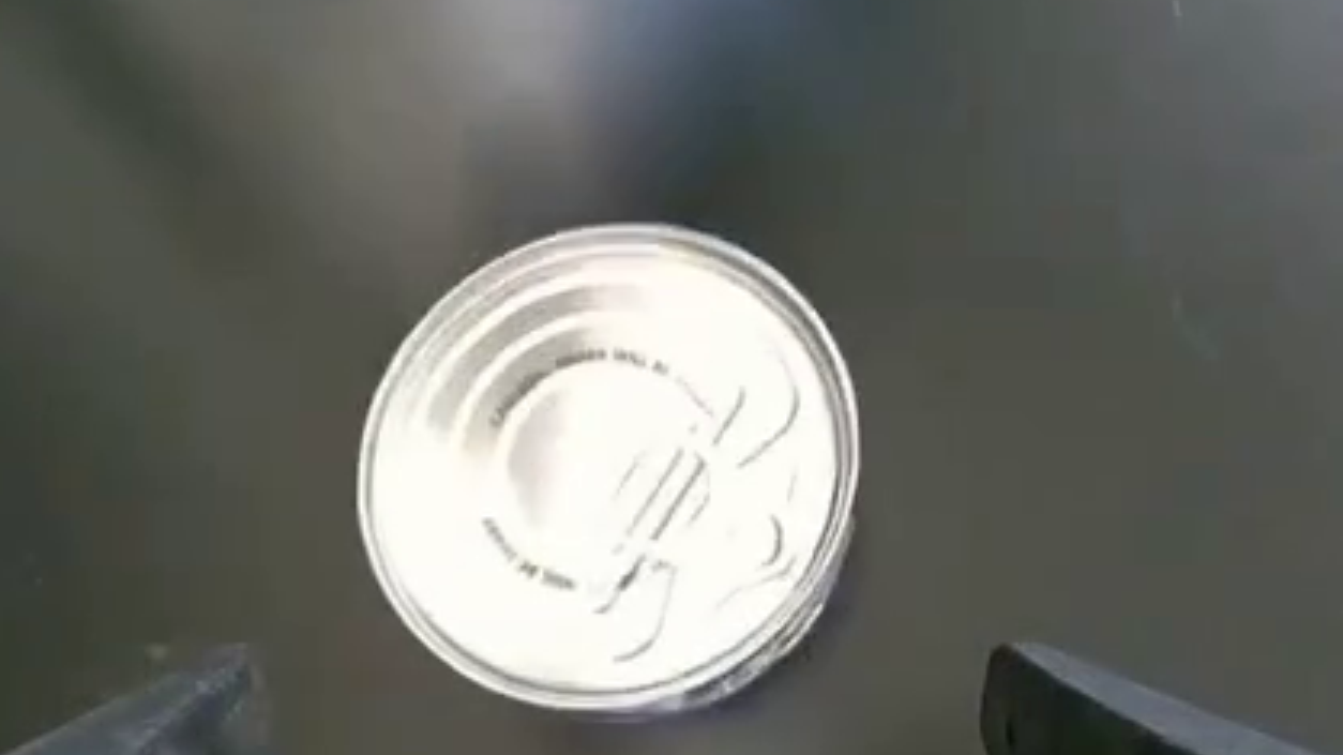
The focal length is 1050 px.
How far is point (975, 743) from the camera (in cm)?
18.0
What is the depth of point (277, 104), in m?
0.267
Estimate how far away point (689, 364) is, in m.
0.192
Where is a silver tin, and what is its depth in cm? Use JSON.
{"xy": [608, 435], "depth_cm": 19.4}
